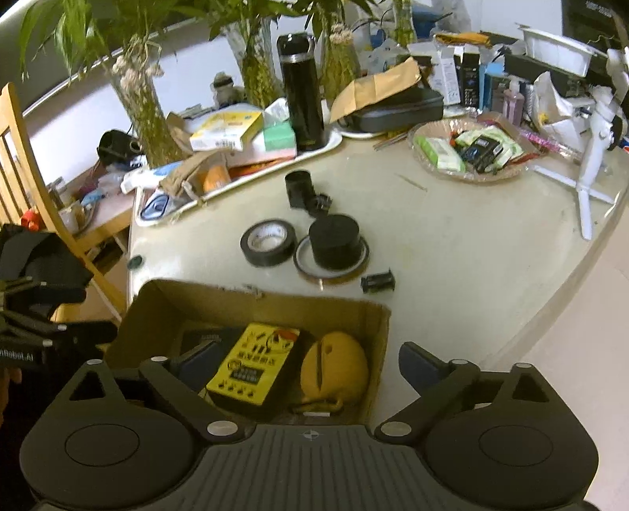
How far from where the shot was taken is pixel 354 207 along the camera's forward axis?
420mm

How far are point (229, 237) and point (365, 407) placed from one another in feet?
1.036

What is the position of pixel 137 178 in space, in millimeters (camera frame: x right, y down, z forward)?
(-389, -176, 552)

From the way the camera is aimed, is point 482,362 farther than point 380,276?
No

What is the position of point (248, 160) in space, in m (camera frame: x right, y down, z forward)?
(-0.122, -0.176, 0.519)

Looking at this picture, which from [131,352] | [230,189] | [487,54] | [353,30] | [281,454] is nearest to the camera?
[281,454]

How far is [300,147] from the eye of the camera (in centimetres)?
55.5

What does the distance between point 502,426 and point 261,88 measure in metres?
0.672

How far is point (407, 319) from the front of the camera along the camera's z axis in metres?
0.285

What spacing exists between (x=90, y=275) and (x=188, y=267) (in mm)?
359

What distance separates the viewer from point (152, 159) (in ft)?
1.826

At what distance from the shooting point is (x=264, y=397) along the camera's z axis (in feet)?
0.634

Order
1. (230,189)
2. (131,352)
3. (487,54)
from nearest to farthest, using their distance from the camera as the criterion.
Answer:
(131,352) < (230,189) < (487,54)

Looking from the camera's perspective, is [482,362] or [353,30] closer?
[482,362]

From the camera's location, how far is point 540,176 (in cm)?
42.3

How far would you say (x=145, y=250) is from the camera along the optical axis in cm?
43.3

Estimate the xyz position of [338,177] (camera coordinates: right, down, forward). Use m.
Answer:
(0.041, -0.131, 0.484)

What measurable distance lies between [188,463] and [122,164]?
91.2 centimetres

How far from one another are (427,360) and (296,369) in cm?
15.6

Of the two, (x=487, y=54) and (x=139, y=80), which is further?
(x=487, y=54)

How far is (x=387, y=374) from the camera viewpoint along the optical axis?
0.248 metres

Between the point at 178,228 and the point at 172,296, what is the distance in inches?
8.59

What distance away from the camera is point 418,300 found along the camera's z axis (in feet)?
0.978
